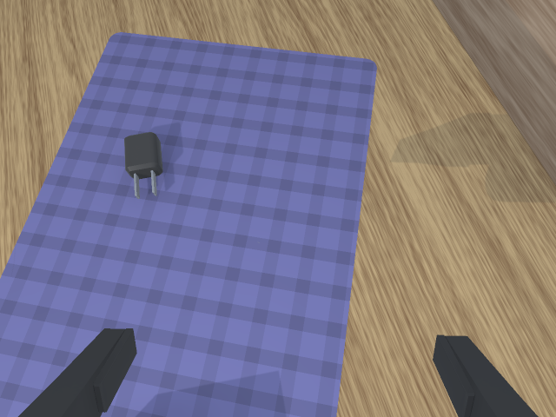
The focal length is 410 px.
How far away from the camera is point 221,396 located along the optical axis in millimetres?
251

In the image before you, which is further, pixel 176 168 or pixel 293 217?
pixel 176 168

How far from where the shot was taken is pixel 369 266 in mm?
279

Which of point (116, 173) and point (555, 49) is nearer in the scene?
point (116, 173)

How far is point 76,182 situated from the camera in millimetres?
315

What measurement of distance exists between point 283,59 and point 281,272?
7.38 inches

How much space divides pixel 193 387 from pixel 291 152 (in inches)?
6.99

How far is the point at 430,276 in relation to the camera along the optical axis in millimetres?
275

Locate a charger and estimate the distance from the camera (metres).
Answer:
(143, 159), 0.299 metres

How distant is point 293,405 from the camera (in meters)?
0.247

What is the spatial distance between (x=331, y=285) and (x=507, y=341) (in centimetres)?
11.4

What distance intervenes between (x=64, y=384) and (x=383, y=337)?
198 mm

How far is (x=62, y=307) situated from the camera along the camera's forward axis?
0.910ft

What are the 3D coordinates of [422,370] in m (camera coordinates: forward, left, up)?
(0.252, -0.089, -0.099)

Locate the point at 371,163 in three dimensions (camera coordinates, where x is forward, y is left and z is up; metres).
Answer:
(0.311, -0.071, 0.034)

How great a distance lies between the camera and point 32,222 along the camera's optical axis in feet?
0.995

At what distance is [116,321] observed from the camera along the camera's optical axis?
27.2cm

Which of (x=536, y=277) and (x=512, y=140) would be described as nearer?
(x=536, y=277)
